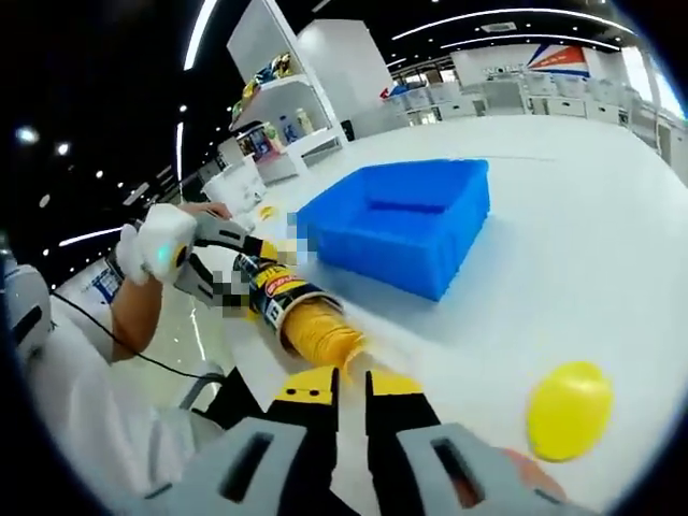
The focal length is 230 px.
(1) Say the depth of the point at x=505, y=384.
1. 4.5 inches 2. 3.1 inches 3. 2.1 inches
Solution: 1
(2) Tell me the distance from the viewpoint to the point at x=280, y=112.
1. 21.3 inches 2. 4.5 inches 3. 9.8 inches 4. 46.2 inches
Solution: 4
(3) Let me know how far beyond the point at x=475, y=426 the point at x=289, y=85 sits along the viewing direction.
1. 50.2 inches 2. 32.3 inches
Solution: 2
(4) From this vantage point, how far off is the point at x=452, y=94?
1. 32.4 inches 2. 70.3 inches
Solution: 2
